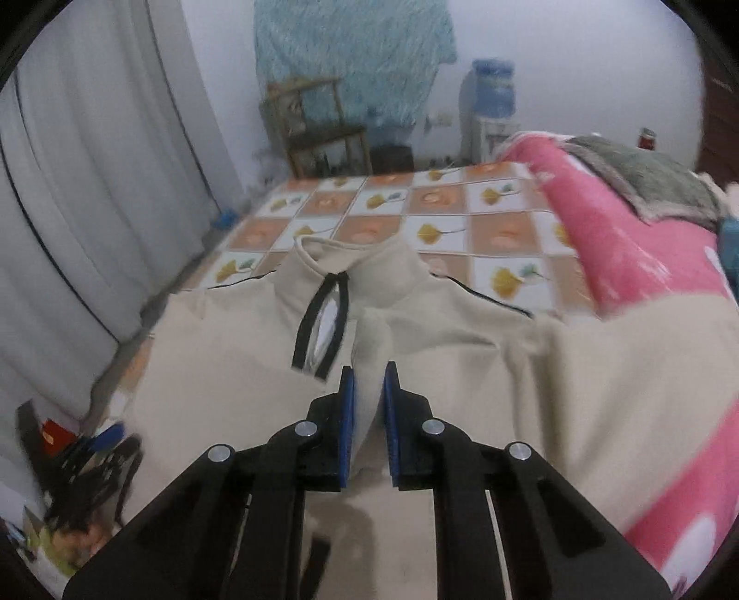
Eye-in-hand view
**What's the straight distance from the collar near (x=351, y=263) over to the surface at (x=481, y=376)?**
around 7.0 inches

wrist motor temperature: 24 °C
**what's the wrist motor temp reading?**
The wrist motor is at 24 °C.

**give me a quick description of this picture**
A gripper is over a cream garment with black trim spread on a checked, leaf-patterned surface, with pink fabric on the right and a chair and blue water jug at the back of the room.

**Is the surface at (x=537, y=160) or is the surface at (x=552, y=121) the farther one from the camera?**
the surface at (x=552, y=121)

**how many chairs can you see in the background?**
Just one.

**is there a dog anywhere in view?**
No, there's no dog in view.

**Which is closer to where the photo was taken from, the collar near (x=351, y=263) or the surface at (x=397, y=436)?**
the surface at (x=397, y=436)

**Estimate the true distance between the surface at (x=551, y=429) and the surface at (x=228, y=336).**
around 13.6 inches

